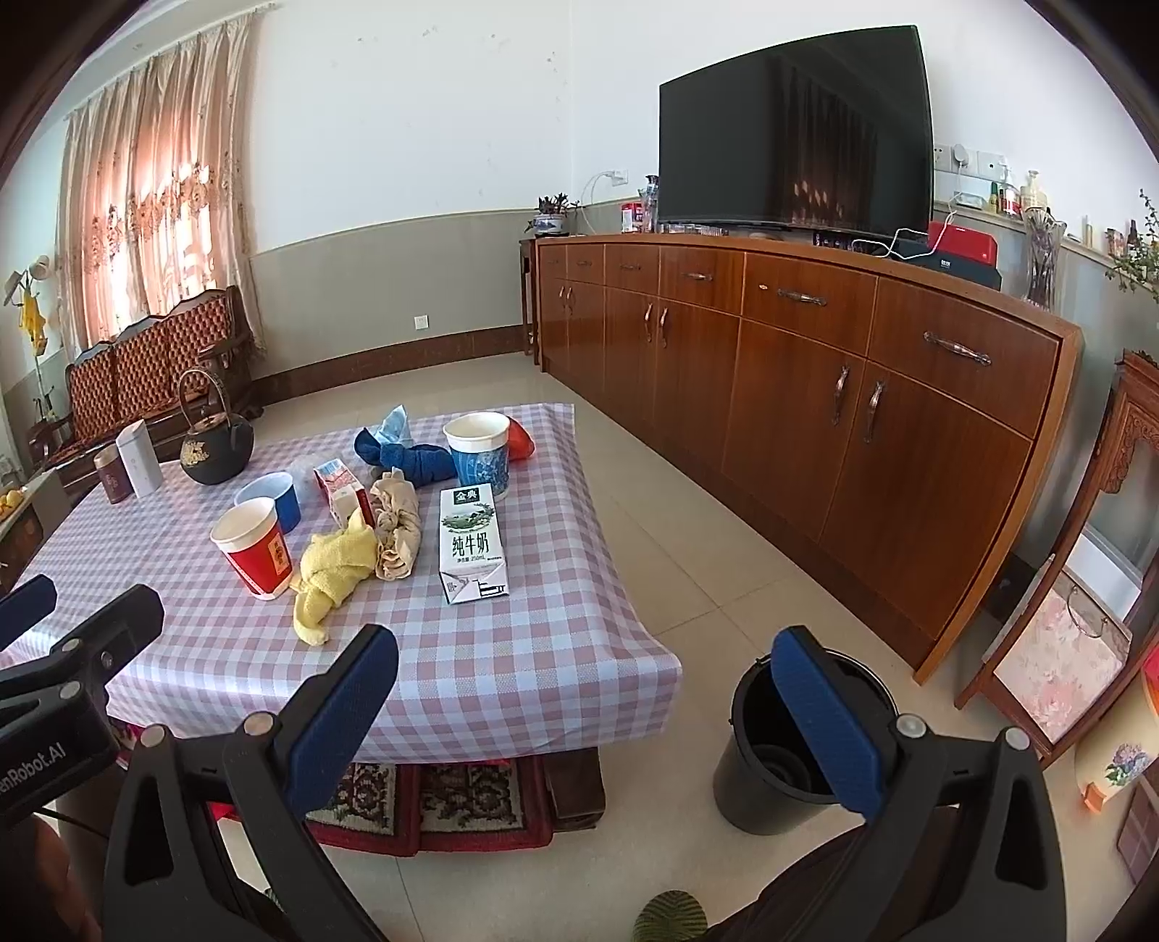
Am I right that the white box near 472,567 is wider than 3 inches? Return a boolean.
False
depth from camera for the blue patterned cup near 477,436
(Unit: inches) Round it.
About 19 inches from the camera.
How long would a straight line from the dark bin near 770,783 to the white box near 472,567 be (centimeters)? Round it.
My estimate is 40 centimeters.
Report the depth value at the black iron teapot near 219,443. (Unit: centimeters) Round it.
Roughly 52 centimeters.
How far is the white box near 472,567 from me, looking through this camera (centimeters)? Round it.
34 centimeters.
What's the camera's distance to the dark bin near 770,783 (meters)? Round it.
Around 0.39 meters.
